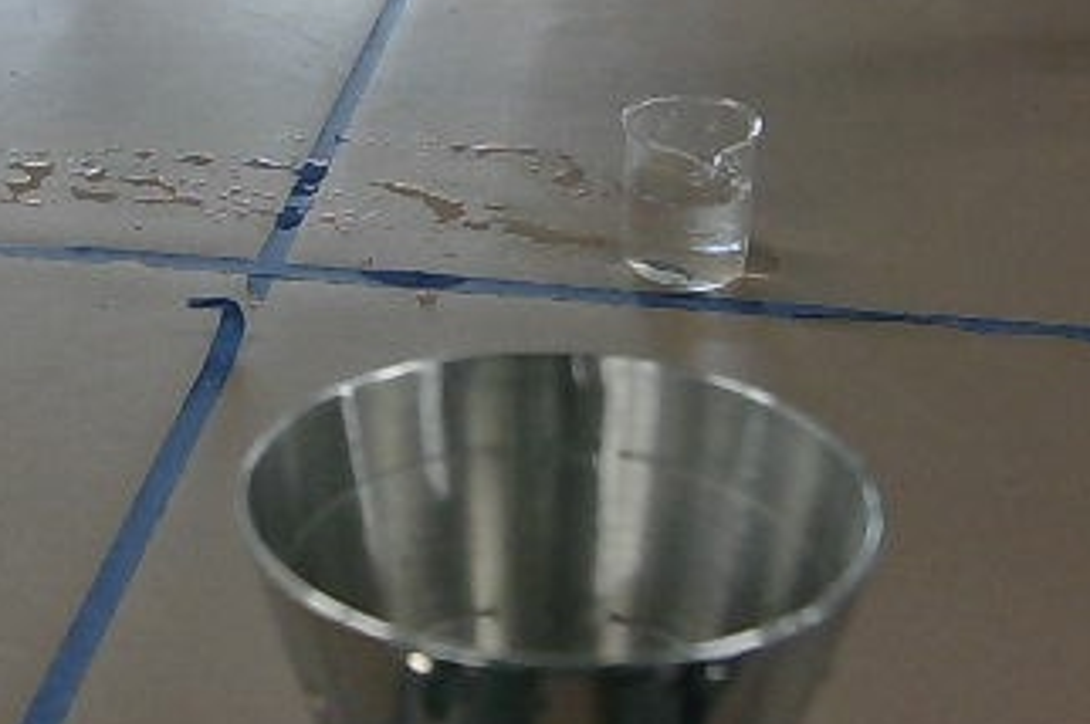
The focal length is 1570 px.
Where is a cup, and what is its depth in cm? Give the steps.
Pixel: (699, 218)
Edges: (624, 194), (753, 194)
Apparent span = 753 - 624 = 129 px
True span ≈ 4.7 cm
Distance = focal length · true span / apparent span = 1570 · 4.7 / 129 = 57.2 cm
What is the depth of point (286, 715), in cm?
40.0
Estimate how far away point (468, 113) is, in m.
0.708
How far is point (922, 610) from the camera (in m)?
0.429
